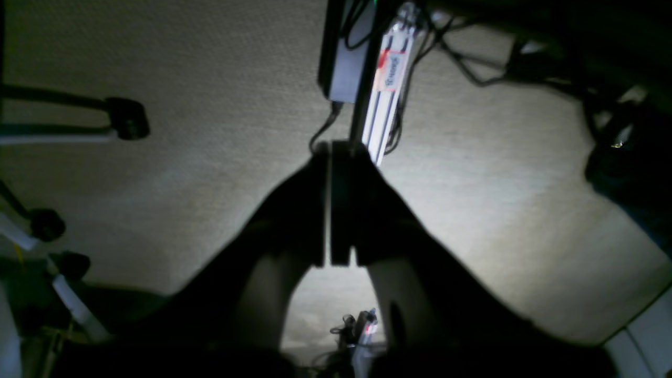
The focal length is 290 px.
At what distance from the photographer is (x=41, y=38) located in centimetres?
54.9

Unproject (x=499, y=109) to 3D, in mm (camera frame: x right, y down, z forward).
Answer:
(430, -208, 739)

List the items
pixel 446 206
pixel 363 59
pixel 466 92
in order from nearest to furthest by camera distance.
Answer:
pixel 363 59, pixel 466 92, pixel 446 206

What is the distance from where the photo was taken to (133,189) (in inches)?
30.15

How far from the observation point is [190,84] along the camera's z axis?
630 millimetres

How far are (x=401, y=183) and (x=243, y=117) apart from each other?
472mm

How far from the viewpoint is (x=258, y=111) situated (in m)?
0.684

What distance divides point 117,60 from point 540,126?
104.3 centimetres

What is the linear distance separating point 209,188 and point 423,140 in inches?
23.55

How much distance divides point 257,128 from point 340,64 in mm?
270

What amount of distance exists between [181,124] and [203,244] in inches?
15.98

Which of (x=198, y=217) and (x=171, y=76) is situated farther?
(x=198, y=217)

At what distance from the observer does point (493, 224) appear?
1.016 m

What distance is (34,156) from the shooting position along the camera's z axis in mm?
680

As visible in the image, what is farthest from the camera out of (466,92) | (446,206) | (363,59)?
(446,206)

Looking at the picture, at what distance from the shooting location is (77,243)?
0.849m

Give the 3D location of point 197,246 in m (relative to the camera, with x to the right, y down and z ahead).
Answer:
(-0.442, 0.185, 0.914)

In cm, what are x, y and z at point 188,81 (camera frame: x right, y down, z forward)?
(-32.0, -23.4, 62.6)

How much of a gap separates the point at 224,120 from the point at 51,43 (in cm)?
33.7

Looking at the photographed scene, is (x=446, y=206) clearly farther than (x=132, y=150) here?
Yes

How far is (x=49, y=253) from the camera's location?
846 mm

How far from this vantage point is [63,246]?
33.38 inches
